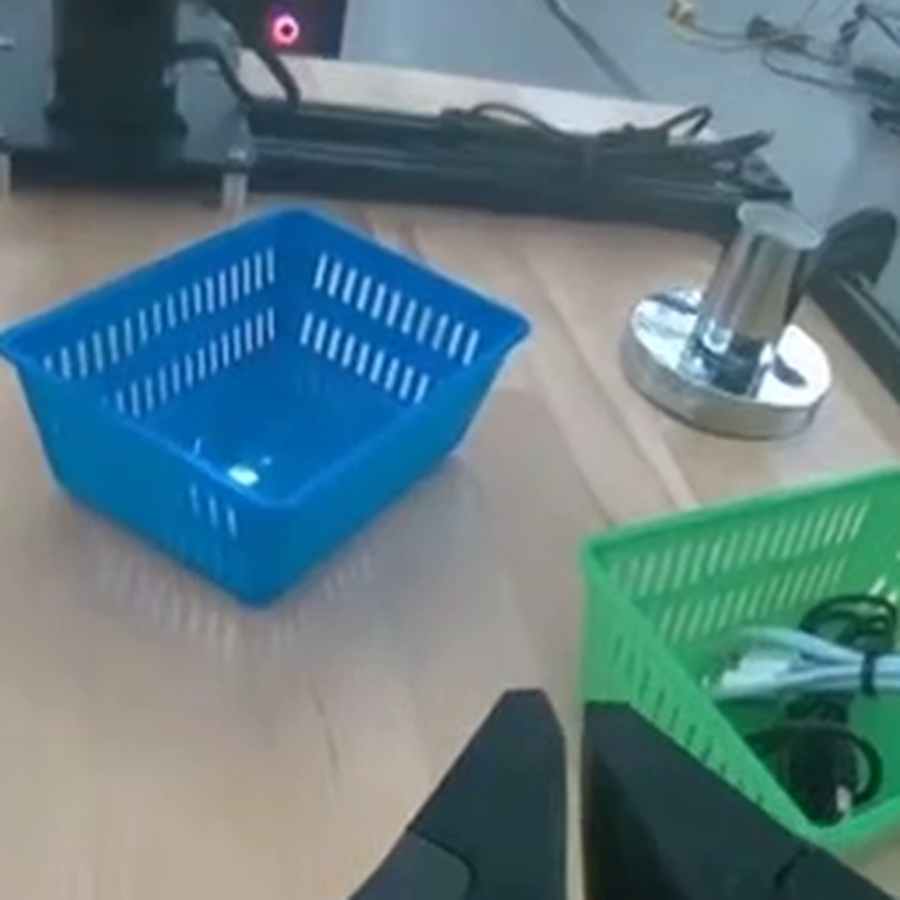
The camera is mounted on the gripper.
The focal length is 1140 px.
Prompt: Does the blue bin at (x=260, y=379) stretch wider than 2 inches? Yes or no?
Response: yes

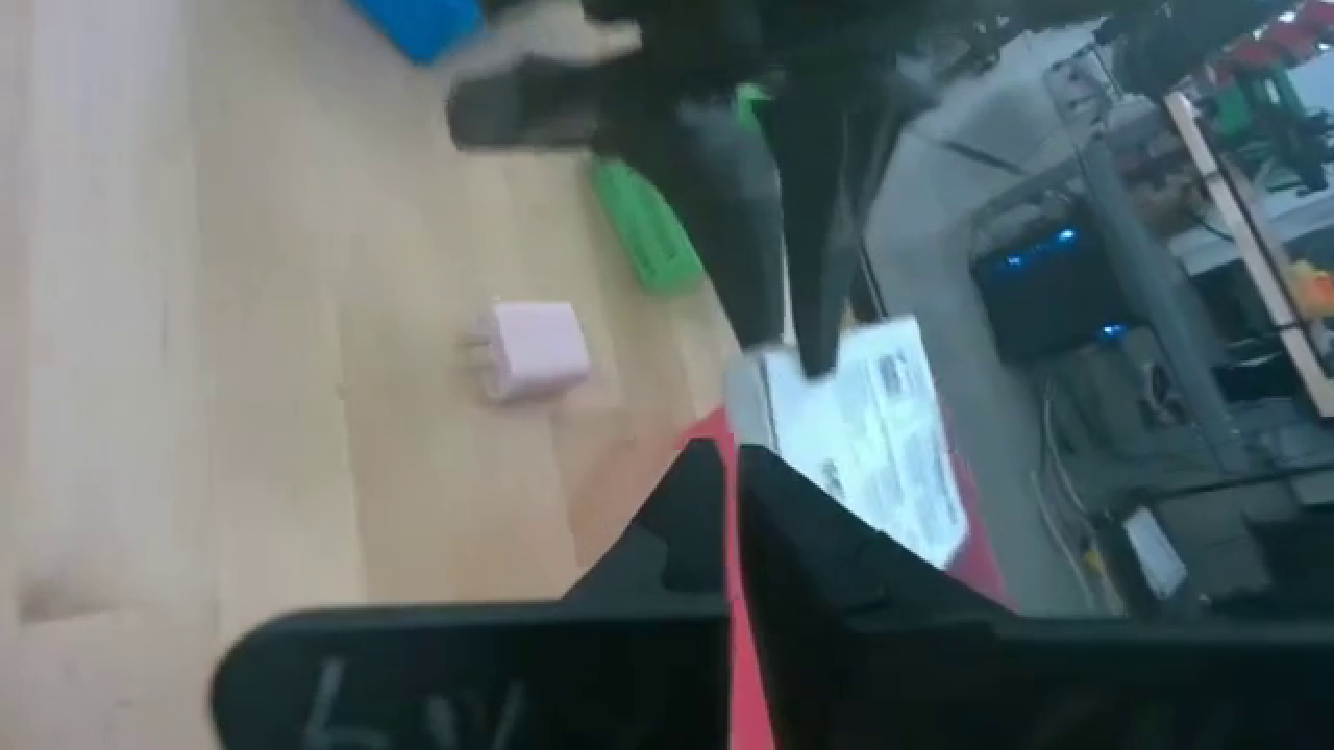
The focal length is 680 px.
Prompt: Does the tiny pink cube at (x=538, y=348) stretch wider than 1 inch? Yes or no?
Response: yes

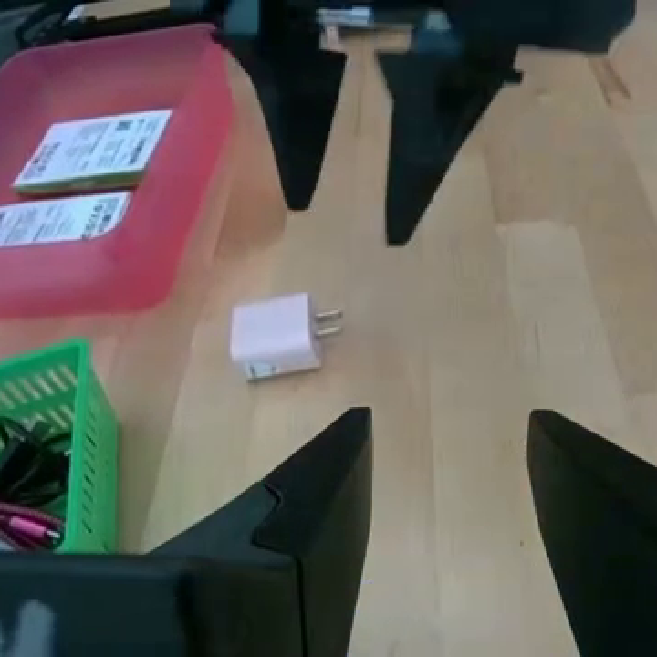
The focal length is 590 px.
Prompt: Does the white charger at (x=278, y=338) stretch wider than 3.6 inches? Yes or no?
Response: no

